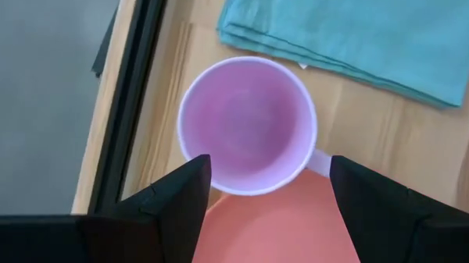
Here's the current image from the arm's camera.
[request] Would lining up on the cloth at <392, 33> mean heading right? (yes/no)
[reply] Yes
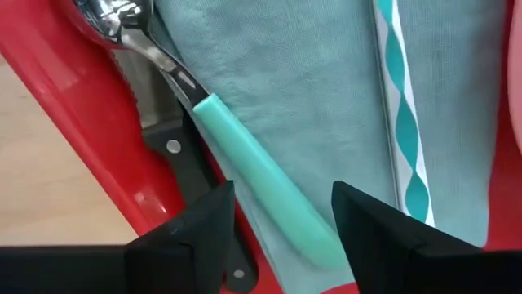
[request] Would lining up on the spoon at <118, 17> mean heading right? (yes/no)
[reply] No
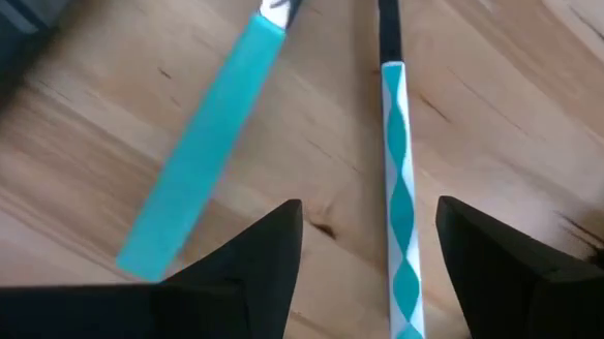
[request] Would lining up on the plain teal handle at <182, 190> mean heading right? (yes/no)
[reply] No
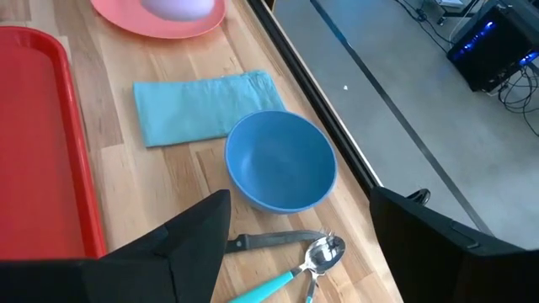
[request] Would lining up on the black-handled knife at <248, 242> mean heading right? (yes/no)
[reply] No
